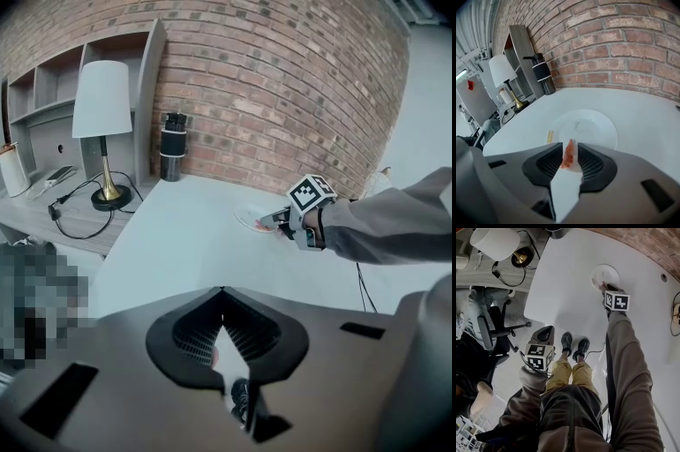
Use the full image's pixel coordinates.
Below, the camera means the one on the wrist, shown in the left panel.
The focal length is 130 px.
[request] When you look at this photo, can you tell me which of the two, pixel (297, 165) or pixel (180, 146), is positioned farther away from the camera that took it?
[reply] Pixel (297, 165)
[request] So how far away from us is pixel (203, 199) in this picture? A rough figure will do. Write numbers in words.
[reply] Forty-five centimetres
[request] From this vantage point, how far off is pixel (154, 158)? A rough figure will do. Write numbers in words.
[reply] Fifty-one centimetres
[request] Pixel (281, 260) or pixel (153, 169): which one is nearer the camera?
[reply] Pixel (281, 260)
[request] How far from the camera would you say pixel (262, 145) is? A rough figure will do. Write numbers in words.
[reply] Fifty-three centimetres
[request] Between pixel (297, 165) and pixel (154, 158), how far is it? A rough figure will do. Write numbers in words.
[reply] Sixty-eight centimetres
